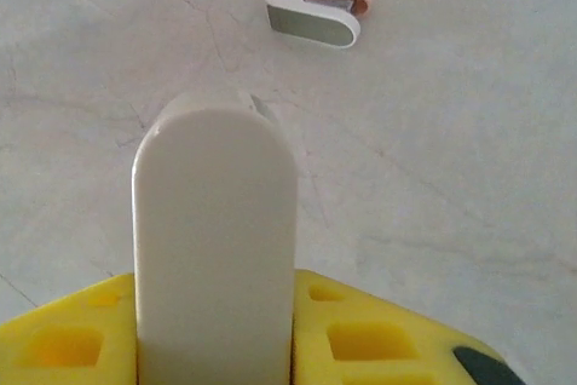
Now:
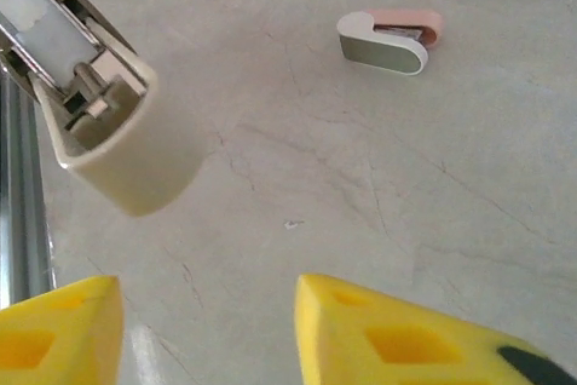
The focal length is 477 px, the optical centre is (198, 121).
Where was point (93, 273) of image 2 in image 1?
[4, 288]
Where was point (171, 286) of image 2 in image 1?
hidden
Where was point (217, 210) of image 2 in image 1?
hidden
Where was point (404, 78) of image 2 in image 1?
[336, 51]
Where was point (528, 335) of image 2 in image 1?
[470, 325]
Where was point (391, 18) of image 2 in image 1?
out of view
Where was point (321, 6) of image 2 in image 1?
out of view
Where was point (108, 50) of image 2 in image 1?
moved
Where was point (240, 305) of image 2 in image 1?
hidden
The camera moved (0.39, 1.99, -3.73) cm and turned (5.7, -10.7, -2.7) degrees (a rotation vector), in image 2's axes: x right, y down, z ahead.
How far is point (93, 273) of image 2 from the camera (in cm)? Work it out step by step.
Match in image 1: (4, 288)
Lens distortion: small
Without the rotation = (4, 288) rotated by (-5.7, 10.7, 2.7) degrees = (88, 325)
Parallax in y = 325 - 273 = 52 px
Pixels from centre = 325 - 121 = 204 px
Depth = (focal length * move down - pixels from centre * move ahead) / parallax = (477 * 1.99 - 204 * (-3.73)) / 52 = (949.23 - (-760.92)) / 52 = 1710.15 / 52 = 32.9 cm
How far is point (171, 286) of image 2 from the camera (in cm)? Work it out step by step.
Match in image 1: hidden, so can't triangulate
Depth ≈ 29.3 cm
